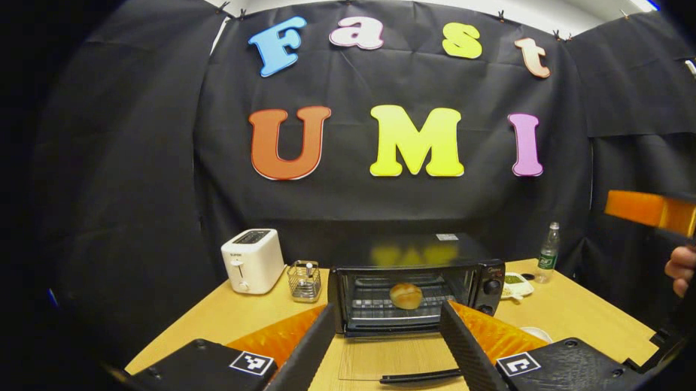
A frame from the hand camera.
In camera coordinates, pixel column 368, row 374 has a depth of 301 millimetres.
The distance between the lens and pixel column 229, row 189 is 827 millimetres.
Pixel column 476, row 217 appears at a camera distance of 747 millimetres.
